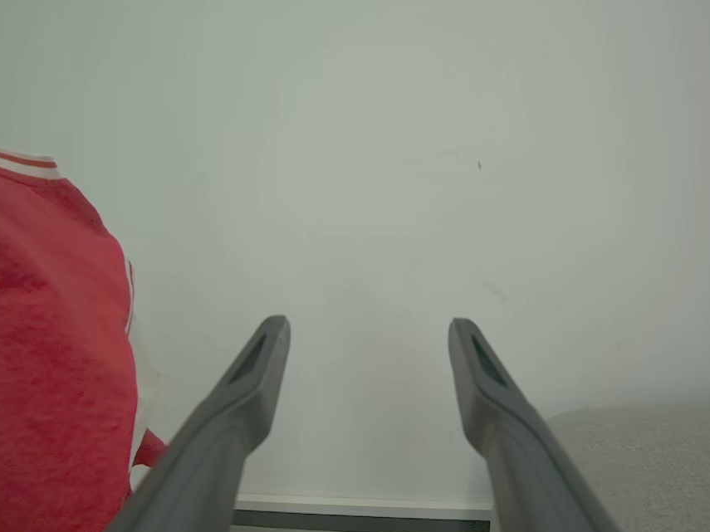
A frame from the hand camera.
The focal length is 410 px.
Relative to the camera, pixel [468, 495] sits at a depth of 620 millimeters.
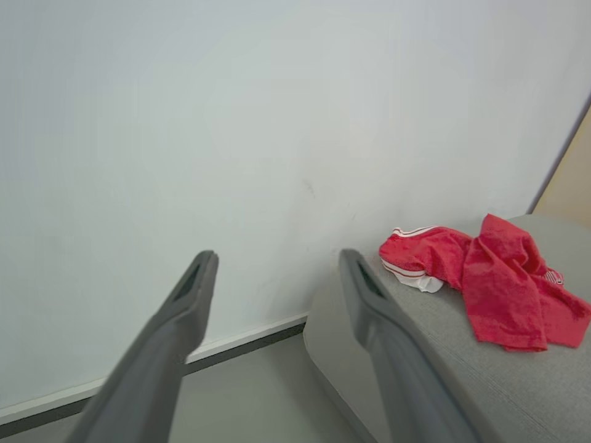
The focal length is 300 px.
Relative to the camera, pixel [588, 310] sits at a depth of 429 millimeters.
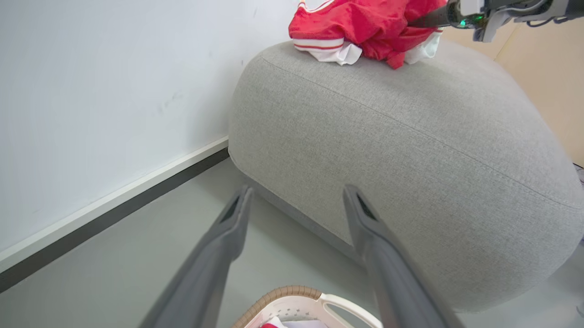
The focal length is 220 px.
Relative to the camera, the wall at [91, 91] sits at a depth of 301 millimeters.
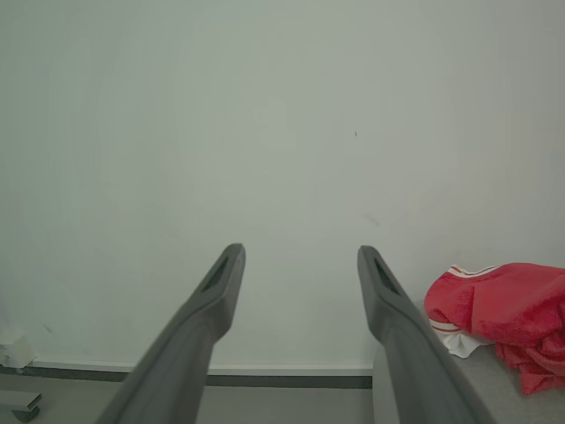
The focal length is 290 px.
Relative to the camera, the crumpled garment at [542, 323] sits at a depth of 239 millimeters.
